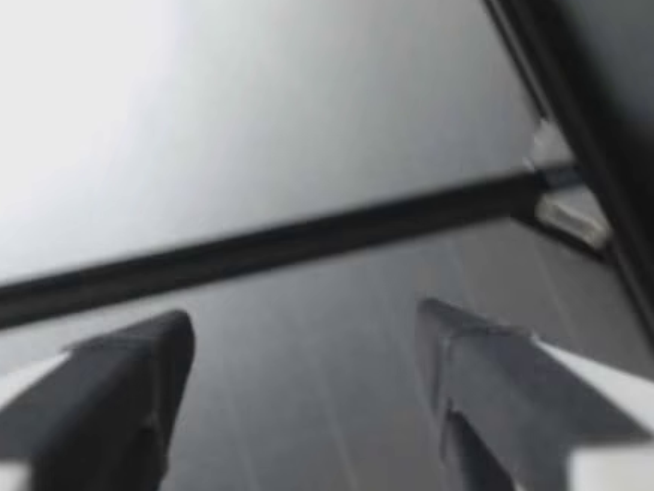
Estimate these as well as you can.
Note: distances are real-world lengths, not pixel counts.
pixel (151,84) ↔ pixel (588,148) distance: 11.6 in
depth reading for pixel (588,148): 22.0 in
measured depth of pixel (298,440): 22.9 in
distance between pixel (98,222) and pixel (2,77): 4.9 in
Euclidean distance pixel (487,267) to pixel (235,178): 7.0 in
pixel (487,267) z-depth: 25.3 in
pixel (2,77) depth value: 25.4 in
